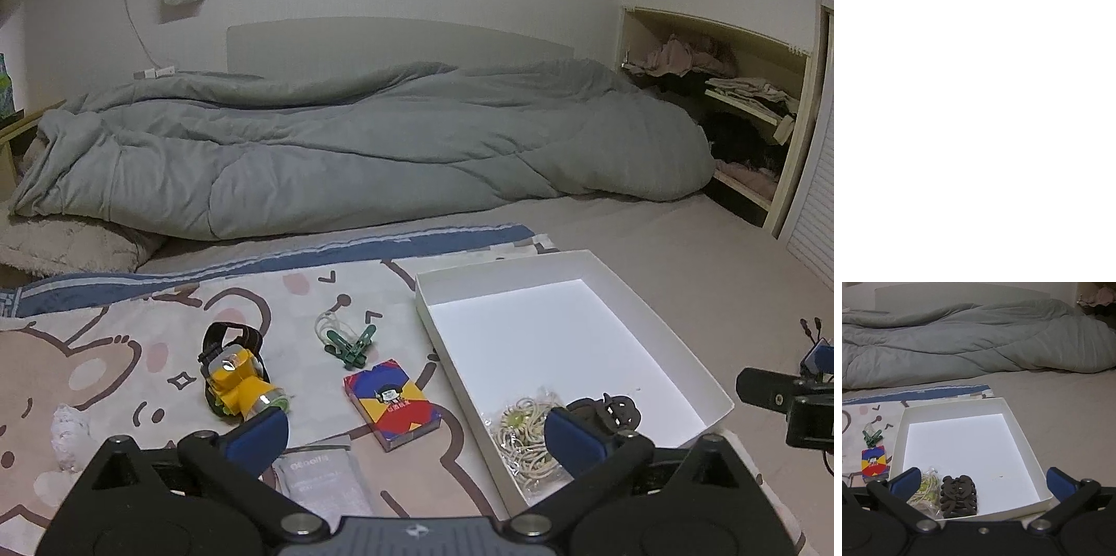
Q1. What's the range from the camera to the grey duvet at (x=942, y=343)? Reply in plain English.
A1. Maybe 72.4 cm.

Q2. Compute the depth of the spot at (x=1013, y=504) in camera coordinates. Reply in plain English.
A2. The spot at (x=1013, y=504) sits about 32.1 cm away.

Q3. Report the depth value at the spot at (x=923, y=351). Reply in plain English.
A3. 70.9 cm, roughly.

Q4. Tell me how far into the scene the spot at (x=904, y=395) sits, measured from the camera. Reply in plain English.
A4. Roughly 60.6 cm.

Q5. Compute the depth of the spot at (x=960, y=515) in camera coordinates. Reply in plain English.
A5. It's 28.1 cm away.

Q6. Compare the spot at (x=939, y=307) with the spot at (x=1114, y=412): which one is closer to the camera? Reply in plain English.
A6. the spot at (x=1114, y=412)

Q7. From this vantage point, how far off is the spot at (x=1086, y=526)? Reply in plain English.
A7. Somewhere near 4.9 cm.

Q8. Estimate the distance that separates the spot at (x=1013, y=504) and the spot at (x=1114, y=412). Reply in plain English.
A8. 54.8 cm

